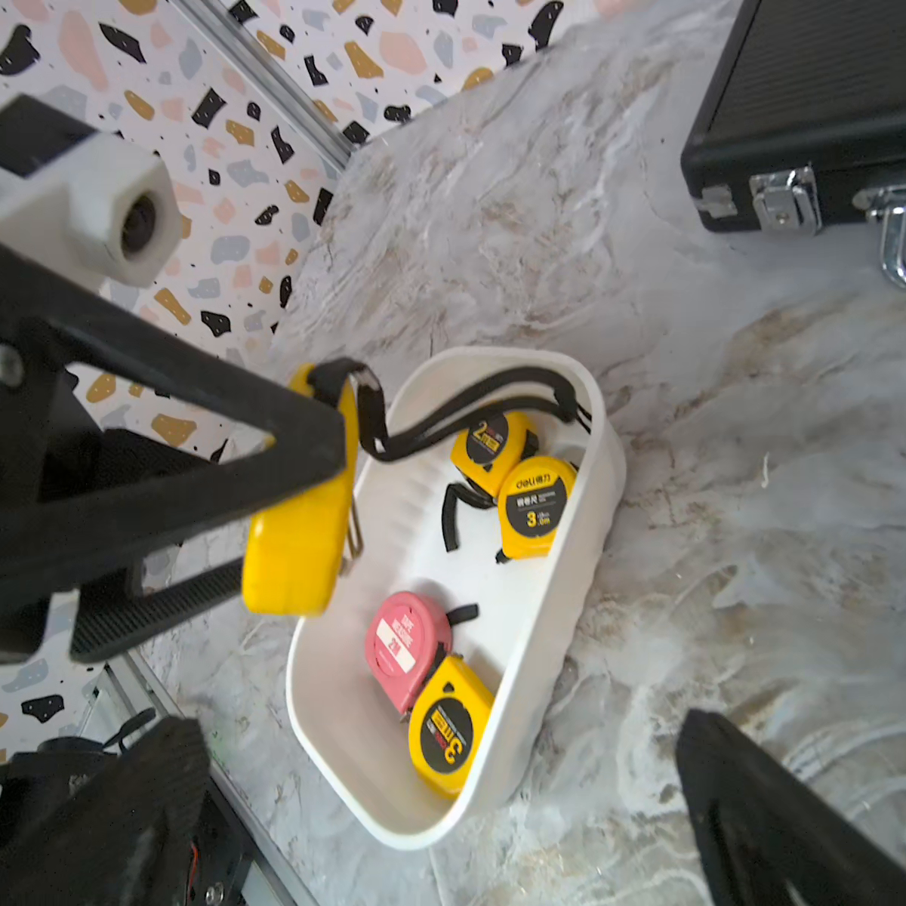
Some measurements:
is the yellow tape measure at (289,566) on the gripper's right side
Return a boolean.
False
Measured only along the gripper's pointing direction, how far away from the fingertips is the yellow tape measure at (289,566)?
29 mm.
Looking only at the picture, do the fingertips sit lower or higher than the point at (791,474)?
Lower.
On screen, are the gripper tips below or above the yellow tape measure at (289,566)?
Below.
